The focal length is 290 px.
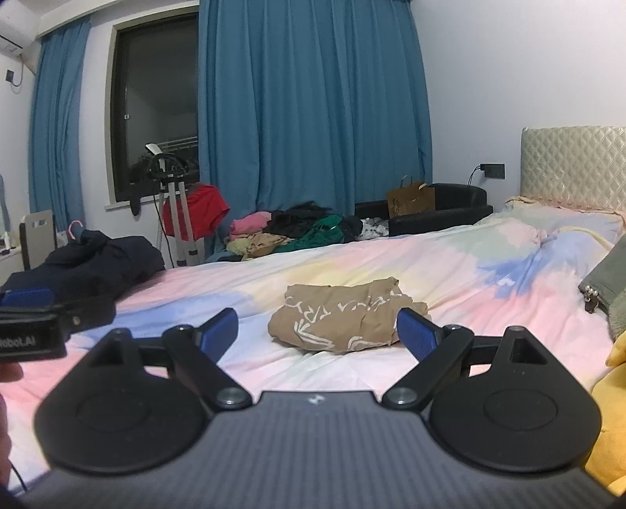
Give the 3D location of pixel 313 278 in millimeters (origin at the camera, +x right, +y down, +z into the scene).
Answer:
(-11, 80, 701)

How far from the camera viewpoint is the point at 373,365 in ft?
1.25

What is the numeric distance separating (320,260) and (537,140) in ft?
4.36

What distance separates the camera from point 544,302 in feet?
1.34

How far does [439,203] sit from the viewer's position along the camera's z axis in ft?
6.07

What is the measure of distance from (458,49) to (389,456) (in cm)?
228.3

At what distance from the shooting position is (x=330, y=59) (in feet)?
5.80

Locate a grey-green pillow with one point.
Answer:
[610,282]

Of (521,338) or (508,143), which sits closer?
(521,338)

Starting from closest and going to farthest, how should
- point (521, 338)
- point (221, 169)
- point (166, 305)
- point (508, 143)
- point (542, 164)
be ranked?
point (521, 338) → point (166, 305) → point (542, 164) → point (508, 143) → point (221, 169)

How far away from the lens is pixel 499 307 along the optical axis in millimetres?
449

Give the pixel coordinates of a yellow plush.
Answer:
[610,410]

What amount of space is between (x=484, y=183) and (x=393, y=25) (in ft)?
4.73

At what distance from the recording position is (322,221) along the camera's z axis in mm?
1610

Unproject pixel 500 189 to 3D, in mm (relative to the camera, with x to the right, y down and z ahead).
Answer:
(1157, -353, 1558)

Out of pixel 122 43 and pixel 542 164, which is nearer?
pixel 542 164

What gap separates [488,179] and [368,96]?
1010 mm

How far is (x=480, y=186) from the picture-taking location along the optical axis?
1.73 m

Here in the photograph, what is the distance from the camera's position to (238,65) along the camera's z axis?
1672mm
